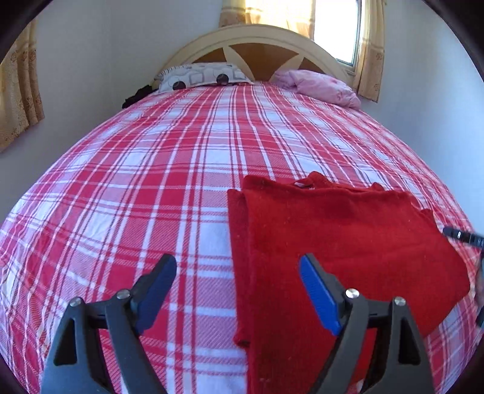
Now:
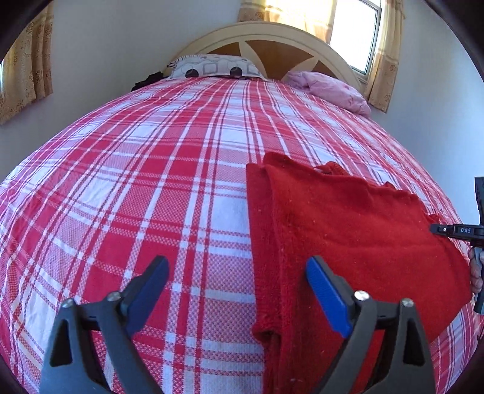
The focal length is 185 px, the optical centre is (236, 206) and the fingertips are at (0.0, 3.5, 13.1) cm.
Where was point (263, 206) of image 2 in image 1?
[242, 232]
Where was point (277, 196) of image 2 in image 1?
[254, 222]
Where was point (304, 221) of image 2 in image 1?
[278, 244]
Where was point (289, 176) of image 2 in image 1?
[267, 198]
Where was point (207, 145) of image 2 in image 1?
[193, 170]
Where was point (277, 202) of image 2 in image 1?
[253, 228]
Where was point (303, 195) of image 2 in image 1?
[280, 216]
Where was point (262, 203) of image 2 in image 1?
[241, 229]
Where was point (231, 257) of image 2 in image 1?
[217, 279]
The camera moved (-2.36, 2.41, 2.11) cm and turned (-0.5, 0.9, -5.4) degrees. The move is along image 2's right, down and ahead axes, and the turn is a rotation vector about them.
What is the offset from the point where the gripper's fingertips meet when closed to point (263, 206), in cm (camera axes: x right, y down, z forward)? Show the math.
Same point in image 1: (242, 232)
Lens distortion: small
Without the rotation = (242, 232) rotated by (0.5, -0.9, 5.4) degrees = (237, 231)
Shift in x = 237 - 263 = -26 px
Pixels from centre = 237 - 236 = 1 px
Depth = (focal length * move right - pixels from centre * move ahead) / shift = (185 * (-2.36) - 1 * 2.11) / (-26) = (-436.6 - 2.11) / (-26) = -438.71 / (-26) = 16.9 cm
Right of the camera = (x - centre x) * depth / focal length = (263 - 236) * 16.9 / 185 = 2.5 cm
Down from the camera = (y - centre y) * depth / focal length = (206 - 206) * 16.9 / 185 = 0.0 cm
From the fingertips = (right, down, depth) - fingertips = (2.5, 0.0, 16.9) - (0.0, 3.5, 13.1) = (2.5, -3.5, 3.8) cm
Between the fingers? no
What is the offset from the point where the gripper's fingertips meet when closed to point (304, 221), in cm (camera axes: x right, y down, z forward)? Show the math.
Same point in image 1: (278, 244)
Lens distortion: small
Without the rotation = (278, 244) rotated by (0.5, -0.9, 5.4) degrees = (271, 246)
Shift in x = 271 - 304 = -33 px
Pixels from centre = 271 - 236 = 35 px
Depth = (focal length * move right - pixels from centre * move ahead) / shift = (185 * (-2.36) - 35 * 2.11) / (-33) = (-436.6 - 73.85) / (-33) = -510.45 / (-33) = 15.5 cm
Right of the camera ≈ 6.0 cm
Down from the camera ≈ 1.3 cm
From the fingertips = (right, down, depth) - fingertips = (6.0, 1.3, 15.5) - (0.0, 3.5, 13.1) = (6.0, -2.2, 2.4) cm
Between the fingers? no
